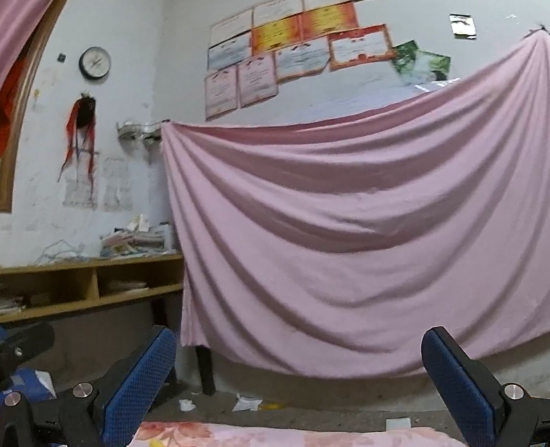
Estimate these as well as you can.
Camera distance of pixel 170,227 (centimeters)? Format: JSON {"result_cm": 130.1}
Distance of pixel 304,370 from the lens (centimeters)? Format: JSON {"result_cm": 95.7}
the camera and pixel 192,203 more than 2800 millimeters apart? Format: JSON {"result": false}
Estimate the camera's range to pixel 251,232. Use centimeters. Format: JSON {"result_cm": 113.6}
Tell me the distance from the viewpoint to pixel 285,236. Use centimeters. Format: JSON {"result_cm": 109.1}
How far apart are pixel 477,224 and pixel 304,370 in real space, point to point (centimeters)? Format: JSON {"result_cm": 79.1}
